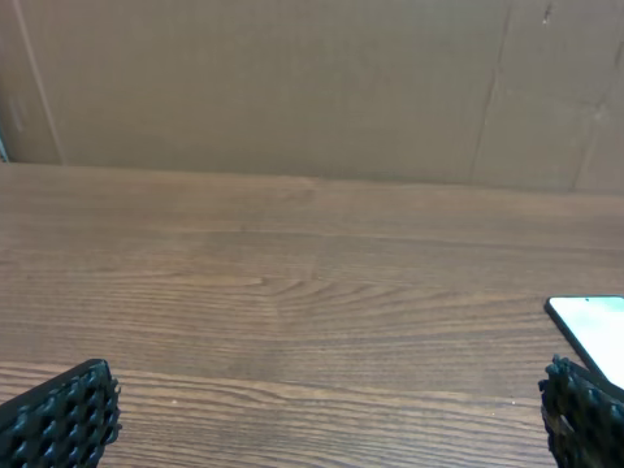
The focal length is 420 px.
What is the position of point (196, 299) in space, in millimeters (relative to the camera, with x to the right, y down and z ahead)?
(-103, 59, 382)

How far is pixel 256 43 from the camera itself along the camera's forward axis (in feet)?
1.810

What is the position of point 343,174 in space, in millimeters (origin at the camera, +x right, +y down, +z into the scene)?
(48, -88, 629)

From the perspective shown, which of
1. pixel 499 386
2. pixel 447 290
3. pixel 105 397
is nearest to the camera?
pixel 105 397

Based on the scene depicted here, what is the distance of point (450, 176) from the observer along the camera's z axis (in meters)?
0.610

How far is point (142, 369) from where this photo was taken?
31.2cm

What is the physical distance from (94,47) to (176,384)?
505 millimetres

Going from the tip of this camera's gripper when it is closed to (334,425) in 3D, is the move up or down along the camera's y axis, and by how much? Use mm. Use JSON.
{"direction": "down", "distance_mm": 91}

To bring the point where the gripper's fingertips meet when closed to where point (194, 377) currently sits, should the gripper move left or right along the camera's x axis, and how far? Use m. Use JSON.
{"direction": "left", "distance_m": 0.086}

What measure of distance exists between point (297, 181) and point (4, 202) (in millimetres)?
381

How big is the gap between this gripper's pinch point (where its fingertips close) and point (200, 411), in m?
0.218

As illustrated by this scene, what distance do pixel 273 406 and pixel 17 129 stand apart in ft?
2.110

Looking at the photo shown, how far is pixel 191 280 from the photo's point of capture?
405 millimetres

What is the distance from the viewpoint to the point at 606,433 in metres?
0.068

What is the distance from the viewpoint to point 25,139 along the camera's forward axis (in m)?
0.673

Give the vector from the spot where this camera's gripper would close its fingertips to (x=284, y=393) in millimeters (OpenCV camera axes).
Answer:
(-20, 77, 199)

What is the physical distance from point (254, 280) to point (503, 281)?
24.2 cm

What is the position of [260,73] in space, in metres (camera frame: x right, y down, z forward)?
(-0.069, -0.216, 0.570)

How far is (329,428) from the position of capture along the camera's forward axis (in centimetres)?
27.2

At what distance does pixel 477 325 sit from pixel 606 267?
18.9 centimetres

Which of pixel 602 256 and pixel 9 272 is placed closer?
pixel 9 272

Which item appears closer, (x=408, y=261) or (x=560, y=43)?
(x=408, y=261)

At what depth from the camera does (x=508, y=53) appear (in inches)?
20.47

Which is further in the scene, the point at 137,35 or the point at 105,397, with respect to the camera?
the point at 137,35

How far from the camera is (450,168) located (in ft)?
1.978

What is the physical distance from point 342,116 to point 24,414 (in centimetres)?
55.8

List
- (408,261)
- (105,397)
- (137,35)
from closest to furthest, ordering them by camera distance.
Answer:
(105,397) → (408,261) → (137,35)
